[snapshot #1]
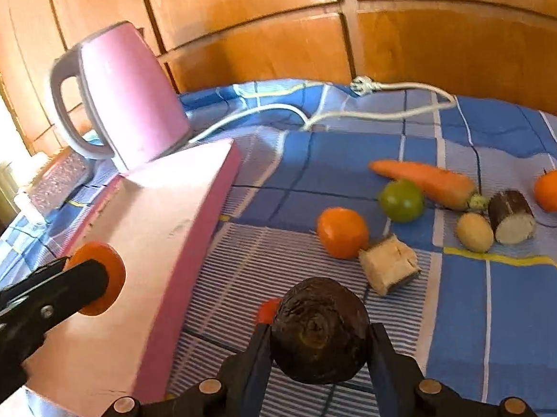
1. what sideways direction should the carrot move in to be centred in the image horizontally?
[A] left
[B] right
[A]
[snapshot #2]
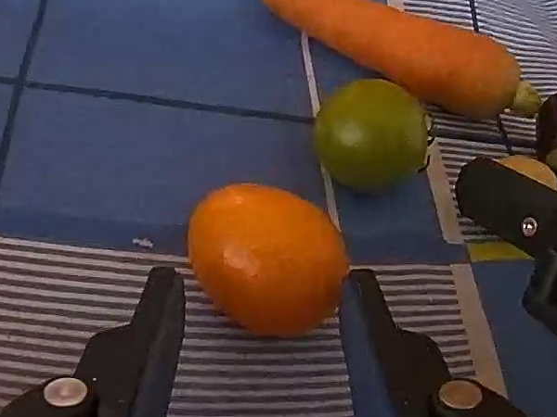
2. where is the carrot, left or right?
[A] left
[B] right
[B]
